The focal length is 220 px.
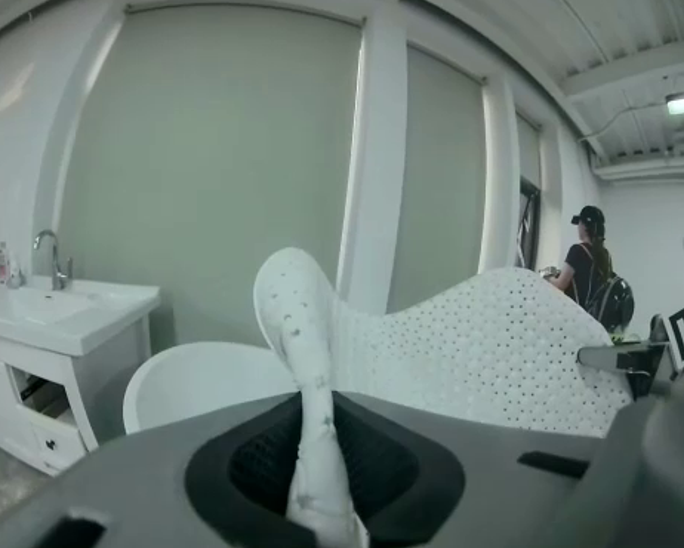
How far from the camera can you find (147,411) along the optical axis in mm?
343

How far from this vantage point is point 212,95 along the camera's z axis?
84.5 centimetres

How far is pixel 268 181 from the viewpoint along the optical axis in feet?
3.247

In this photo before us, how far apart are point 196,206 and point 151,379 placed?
78.0 cm

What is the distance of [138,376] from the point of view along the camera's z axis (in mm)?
395

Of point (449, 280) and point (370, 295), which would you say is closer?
point (370, 295)

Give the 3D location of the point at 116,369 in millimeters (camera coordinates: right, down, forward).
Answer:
(-742, 316, 485)

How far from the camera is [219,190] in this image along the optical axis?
92.1cm

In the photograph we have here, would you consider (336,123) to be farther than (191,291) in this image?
Yes

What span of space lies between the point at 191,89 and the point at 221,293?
3.548 ft

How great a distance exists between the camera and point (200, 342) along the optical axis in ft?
2.312

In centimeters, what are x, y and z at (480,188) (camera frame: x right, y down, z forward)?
(96.6, -59.1, 140.1)

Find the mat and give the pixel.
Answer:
(492, 359)

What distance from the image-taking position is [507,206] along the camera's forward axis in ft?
4.244

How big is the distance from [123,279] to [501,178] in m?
2.314

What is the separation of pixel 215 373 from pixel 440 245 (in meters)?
1.357

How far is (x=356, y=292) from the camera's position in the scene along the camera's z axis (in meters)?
1.003
